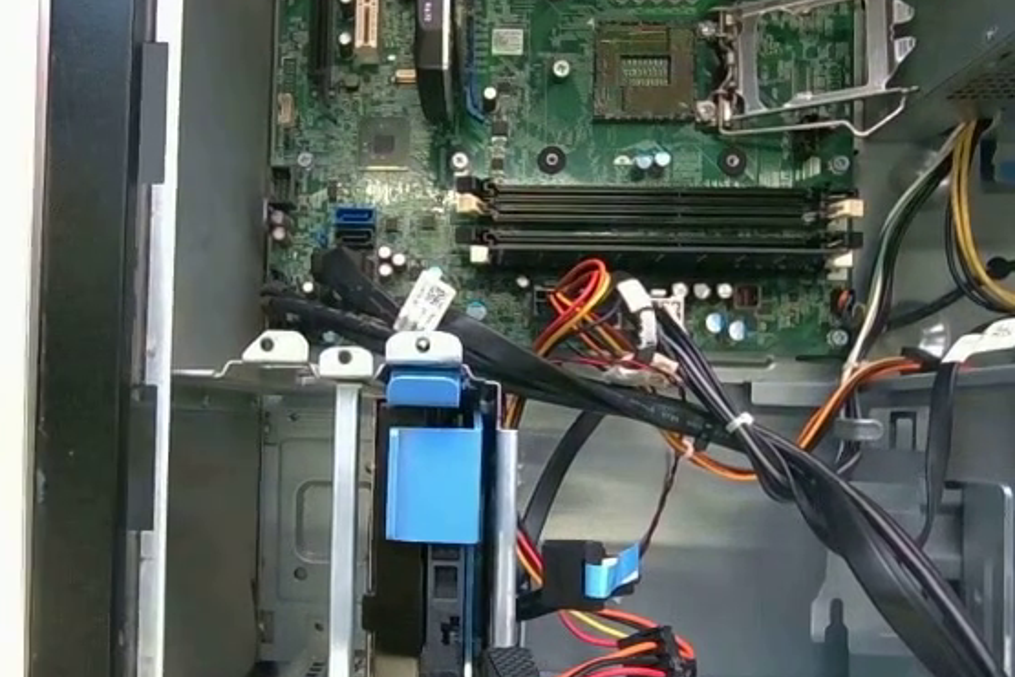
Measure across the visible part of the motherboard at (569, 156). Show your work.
Real size ≈ 24.2 cm
Opposite edges: (273, 156), (853, 156)
Apparent size = 853 - 273 = 580 px
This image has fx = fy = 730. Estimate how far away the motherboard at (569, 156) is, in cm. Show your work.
Distance = focal length * real size / apparent size = 730 * 24.2 / 580 = 30.5 cm
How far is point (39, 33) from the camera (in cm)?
33.8
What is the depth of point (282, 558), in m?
0.321
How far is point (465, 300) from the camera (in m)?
0.305
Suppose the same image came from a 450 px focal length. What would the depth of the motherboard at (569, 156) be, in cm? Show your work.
Distance = focal length * real size / apparent size = 450 * 24.2 / 580 = 18.8 cm
